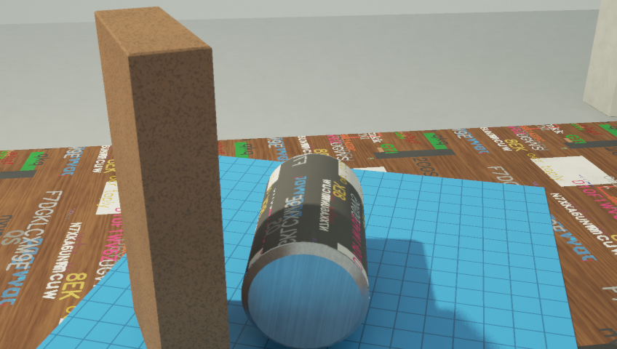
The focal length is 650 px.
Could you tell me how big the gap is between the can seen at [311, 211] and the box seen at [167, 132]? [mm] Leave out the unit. 17
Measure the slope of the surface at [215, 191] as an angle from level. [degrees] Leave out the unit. 90
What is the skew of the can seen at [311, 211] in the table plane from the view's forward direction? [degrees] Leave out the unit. 3
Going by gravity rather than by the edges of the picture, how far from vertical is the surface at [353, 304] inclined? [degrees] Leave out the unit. 0
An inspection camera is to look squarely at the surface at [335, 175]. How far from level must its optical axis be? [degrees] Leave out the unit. 65
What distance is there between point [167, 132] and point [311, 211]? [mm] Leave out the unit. 120
